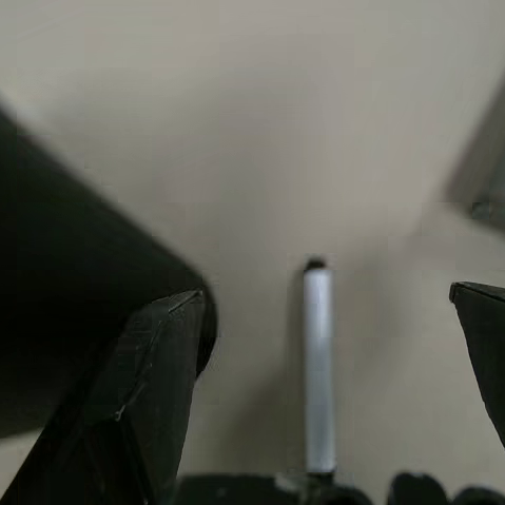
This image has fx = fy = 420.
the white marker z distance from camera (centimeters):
14.6
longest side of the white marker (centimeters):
7.5
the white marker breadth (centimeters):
1.0
